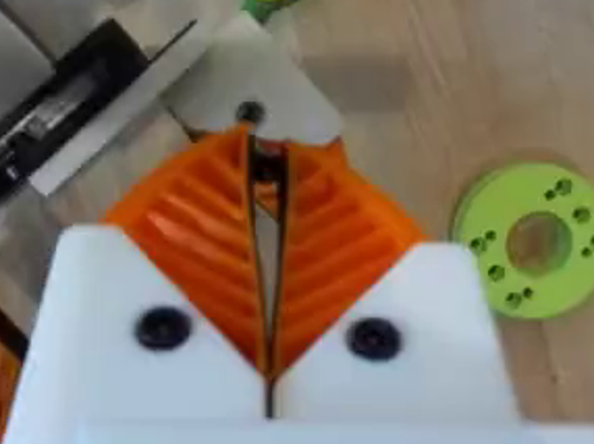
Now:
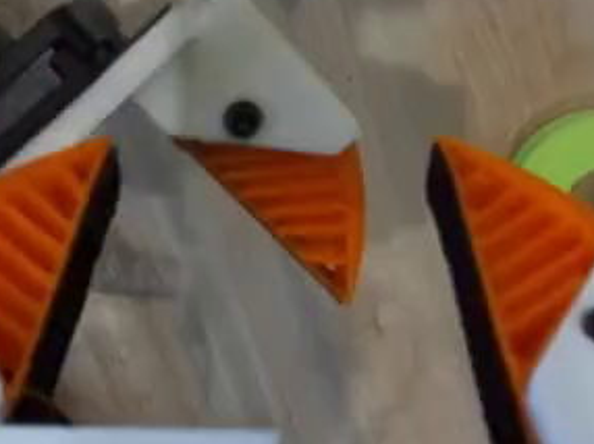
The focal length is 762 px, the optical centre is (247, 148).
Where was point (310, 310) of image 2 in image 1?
hidden
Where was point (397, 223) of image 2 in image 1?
hidden
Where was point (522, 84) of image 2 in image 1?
[464, 139]
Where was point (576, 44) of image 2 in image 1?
[507, 106]
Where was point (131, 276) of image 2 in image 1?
hidden
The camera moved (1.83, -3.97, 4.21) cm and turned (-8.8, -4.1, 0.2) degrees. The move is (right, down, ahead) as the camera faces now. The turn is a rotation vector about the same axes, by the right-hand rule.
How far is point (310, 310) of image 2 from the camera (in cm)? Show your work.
Match in image 1: hidden, so can't triangulate
Estimated depth ≈ 41.2 cm
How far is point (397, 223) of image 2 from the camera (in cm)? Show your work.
Match in image 1: hidden, so can't triangulate
Estimated depth ≈ 40.0 cm
